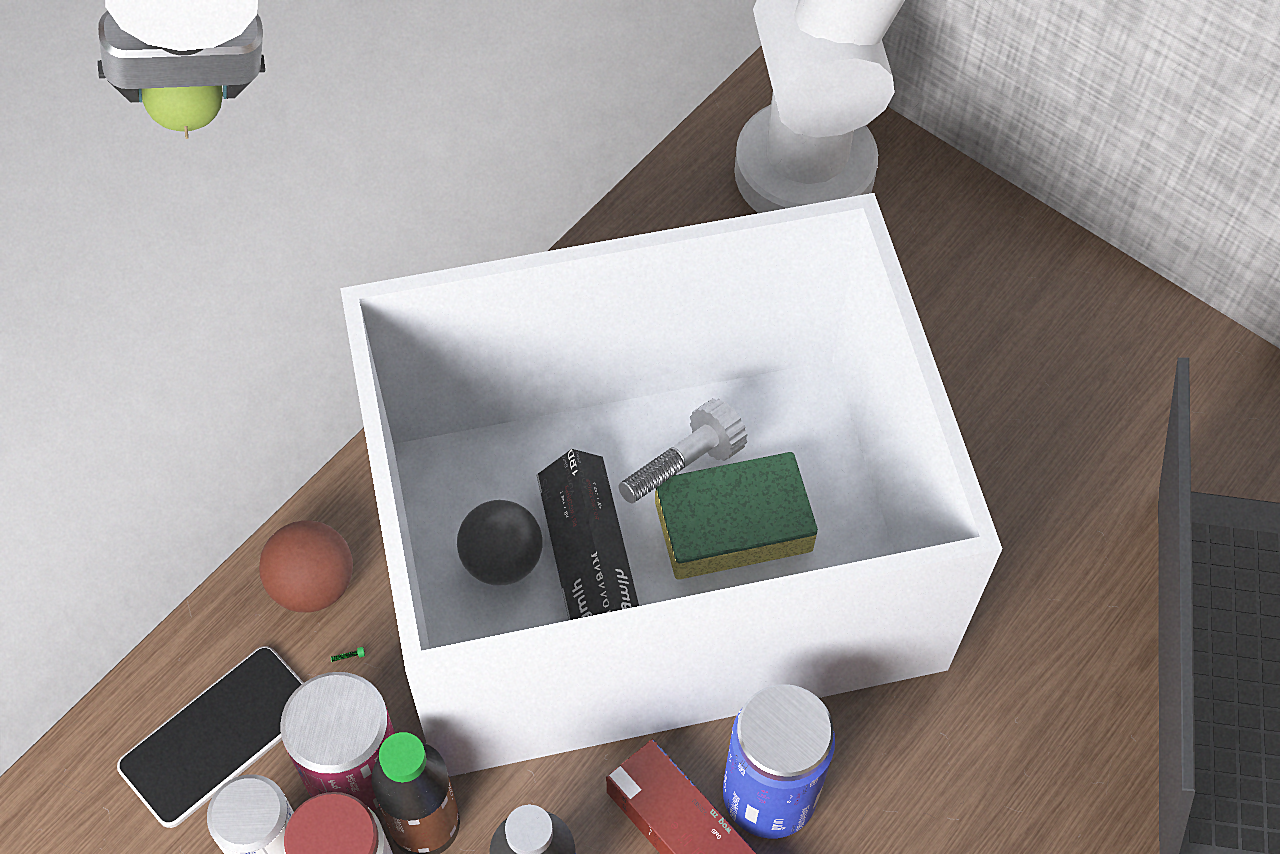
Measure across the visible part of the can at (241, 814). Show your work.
Physical size ≈ 5.5 cm
Edge pixels: (207, 814), (291, 814)
Size in pixels = 291 - 207 = 84 px
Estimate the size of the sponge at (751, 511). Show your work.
Physical size ≈ 11.8 cm
Edge pixels: (662, 530), (808, 499)
Size in pixels = √((808 - 662)² + (530 - 499)²) = 149 px
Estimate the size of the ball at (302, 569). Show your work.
Physical size ≈ 6.9 cm
Edge pixels: (273, 599), (338, 534)
Size in pixels = √((338 - 273)² + (599 - 534)²) = 92 px
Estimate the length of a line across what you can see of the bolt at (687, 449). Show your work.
Physical size ≈ 11.6 cm
Edge pixels: (621, 494), (738, 416)
Size in pixels = √((738 - 621)² + (494 - 416)²) = 141 px
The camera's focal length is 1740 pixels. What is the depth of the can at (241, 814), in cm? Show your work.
Distance = focal length × physical size / size in pixels = 1740 × 5.5 / 84 = 113.9 cm
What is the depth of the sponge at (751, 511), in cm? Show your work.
Distance = focal length × physical size / size in pixels = 1740 × 11.8 / 149 = 137.8 cm
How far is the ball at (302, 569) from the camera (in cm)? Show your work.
Distance = focal length × physical size / size in pixels = 1740 × 6.9 / 92 = 130.5 cm
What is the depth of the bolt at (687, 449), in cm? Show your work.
Distance = focal length × physical size / size in pixels = 1740 × 11.6 / 141 = 143.1 cm
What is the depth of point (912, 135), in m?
1.607
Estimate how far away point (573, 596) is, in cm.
134.2
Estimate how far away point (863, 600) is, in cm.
118.4
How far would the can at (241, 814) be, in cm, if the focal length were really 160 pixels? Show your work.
Distance = focal length × physical size / size in pixels = 160 × 5.5 / 84 = 10.5 cm
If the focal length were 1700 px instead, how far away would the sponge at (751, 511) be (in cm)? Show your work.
Distance = focal length × physical size / size in pixels = 1700 × 11.8 / 149 = 134.6 cm
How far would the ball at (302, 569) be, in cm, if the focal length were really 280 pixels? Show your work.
Distance = focal length × physical size / size in pixels = 280 × 6.9 / 92 = 21.0 cm
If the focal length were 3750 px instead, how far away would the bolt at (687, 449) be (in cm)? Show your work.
Distance = focal length × physical size / size in pixels = 3750 × 11.6 / 141 = 308.5 cm
